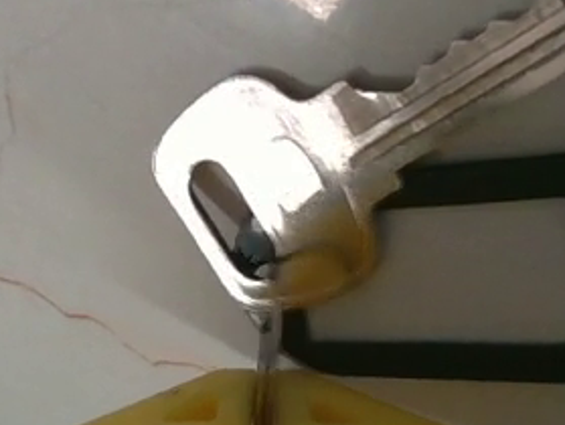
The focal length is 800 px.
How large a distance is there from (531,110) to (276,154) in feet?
0.08

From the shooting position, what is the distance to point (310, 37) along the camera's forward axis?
0.07 meters

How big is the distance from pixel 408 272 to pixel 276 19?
0.03 metres

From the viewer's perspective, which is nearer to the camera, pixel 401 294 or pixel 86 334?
pixel 401 294

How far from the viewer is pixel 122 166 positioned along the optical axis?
0.09 meters

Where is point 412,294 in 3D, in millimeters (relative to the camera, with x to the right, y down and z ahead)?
(14, 9, 88)

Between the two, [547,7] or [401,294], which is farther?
[401,294]

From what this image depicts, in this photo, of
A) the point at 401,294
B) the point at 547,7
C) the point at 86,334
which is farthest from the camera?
the point at 86,334

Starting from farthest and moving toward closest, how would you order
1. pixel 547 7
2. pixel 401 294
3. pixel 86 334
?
pixel 86 334 → pixel 401 294 → pixel 547 7

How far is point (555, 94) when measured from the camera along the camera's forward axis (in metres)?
0.07

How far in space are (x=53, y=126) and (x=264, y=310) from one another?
3.3 centimetres

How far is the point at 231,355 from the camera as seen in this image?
0.339 ft

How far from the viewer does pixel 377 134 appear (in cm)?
7.8

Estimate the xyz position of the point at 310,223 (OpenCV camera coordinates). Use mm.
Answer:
(3, 1, 85)

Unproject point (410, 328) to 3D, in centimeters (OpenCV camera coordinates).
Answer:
(1.4, 1.3, 9.1)

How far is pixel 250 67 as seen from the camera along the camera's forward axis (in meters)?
0.08

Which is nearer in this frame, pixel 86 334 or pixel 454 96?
pixel 454 96

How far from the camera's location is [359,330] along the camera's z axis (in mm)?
94

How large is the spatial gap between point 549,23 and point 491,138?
13 millimetres

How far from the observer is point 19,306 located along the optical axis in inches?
4.47

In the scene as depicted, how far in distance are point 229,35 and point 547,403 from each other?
2.08 inches

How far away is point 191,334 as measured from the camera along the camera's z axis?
10.4 cm
